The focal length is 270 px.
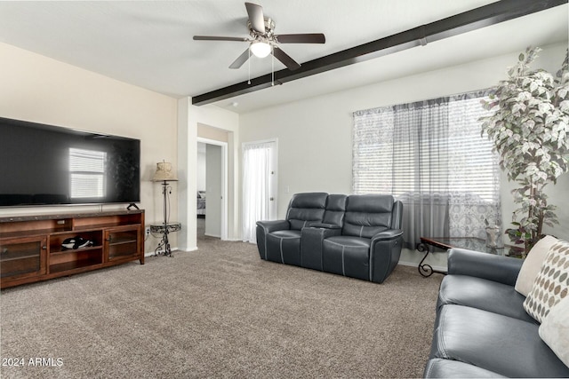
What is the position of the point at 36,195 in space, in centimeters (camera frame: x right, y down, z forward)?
(-285, 7, 311)

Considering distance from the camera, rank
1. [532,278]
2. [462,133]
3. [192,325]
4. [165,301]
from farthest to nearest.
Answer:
[462,133], [165,301], [192,325], [532,278]

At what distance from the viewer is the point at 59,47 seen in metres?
3.12

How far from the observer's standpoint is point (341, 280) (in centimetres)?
319

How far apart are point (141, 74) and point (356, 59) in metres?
2.96

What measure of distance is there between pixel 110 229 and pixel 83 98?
6.03 feet

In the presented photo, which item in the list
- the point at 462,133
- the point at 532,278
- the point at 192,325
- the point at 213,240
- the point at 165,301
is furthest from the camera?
the point at 213,240

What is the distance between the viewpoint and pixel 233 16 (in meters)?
2.57

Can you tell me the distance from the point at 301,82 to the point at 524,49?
8.87 feet

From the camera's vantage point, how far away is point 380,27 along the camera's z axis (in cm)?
272

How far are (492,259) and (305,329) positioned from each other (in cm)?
144

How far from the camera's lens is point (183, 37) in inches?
115

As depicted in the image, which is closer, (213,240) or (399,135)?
(399,135)

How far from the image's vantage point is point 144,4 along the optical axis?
242cm

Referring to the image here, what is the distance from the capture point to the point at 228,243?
5.42 meters

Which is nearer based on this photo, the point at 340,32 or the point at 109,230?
the point at 340,32

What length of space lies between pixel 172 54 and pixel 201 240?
3692mm

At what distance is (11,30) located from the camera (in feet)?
9.13

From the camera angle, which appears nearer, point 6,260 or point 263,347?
point 263,347

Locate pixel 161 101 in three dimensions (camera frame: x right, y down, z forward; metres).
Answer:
(-2.15, -1.54, 4.71)

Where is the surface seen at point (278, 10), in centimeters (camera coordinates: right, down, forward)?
(-5, -165, 247)

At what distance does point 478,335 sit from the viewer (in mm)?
1136

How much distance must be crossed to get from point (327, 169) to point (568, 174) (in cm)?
288
